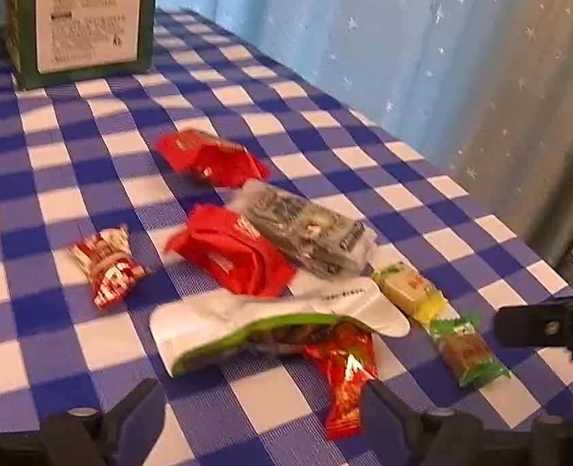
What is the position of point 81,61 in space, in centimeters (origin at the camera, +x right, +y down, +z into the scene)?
(-17.9, -15.5, 40.8)

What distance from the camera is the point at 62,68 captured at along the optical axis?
40.1cm

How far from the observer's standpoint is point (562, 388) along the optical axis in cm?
24.6

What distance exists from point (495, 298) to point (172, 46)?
0.421 meters

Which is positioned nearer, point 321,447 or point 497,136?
point 321,447

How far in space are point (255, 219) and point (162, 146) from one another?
0.092m

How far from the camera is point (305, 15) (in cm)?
78.8

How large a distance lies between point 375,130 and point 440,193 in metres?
0.097

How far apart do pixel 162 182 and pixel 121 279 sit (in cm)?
10.5

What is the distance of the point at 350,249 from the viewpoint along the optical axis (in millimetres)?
273

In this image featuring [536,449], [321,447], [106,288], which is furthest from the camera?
[106,288]

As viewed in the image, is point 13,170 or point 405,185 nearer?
point 13,170

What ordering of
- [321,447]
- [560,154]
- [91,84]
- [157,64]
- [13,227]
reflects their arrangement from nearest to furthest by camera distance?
[321,447] → [13,227] → [91,84] → [157,64] → [560,154]

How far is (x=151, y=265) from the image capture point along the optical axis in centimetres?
26.2

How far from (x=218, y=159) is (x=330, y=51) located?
59.7 cm

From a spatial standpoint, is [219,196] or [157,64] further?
[157,64]

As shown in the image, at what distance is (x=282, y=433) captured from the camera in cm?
20.1

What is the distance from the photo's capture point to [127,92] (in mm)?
413

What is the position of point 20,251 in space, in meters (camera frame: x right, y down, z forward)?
(-0.145, 0.008, 0.250)

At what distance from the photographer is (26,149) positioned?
0.322 m

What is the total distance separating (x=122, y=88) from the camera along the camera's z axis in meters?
0.416

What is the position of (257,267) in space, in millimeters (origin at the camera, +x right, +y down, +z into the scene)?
(-14, 17, 251)

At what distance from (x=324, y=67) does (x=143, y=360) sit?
0.742m
